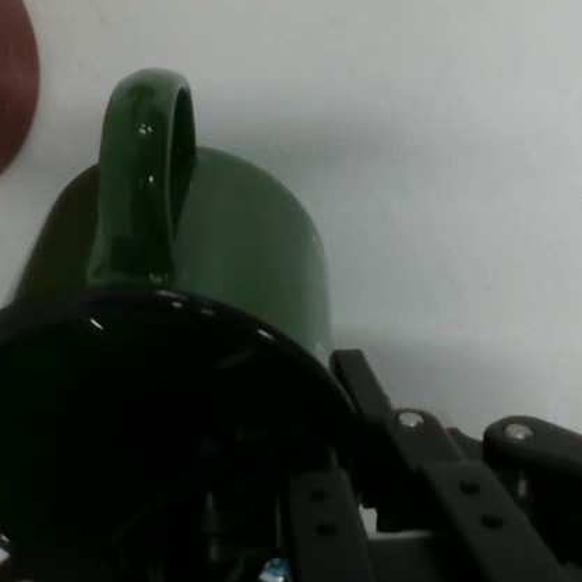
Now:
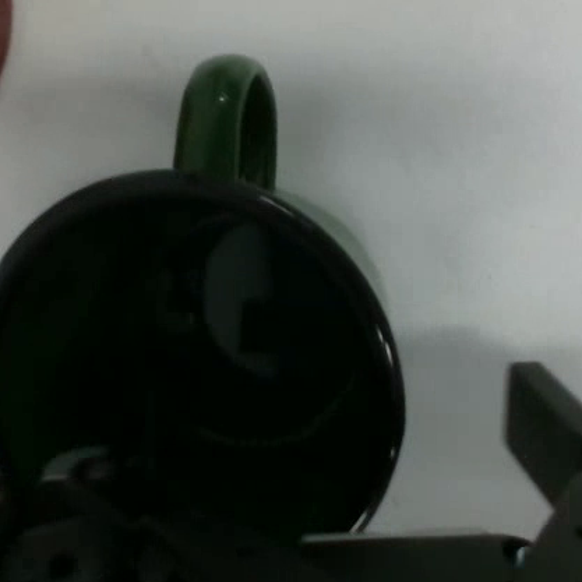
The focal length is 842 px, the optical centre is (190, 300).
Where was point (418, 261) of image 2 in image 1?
[368, 220]
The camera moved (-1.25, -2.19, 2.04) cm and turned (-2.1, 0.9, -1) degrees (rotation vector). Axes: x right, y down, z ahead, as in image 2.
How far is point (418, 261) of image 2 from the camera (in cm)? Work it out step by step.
Same point in image 1: (368, 220)
Lens distortion: small
Corrected for the turn = (368, 220) rotated by (2.1, -0.9, 1) degrees = (357, 192)
Shift in y = 192 - 261 = -69 px
Pixels from centre = 192 - 300 = -108 px
Depth = (focal length * move down - pixels from centre * move ahead) / shift = (842 * (-2.19) - (-108) * 2.04) / (-69) = (-1843.98 - (-220.32)) / (-69) = -1623.66 / (-69) = 23.5 cm
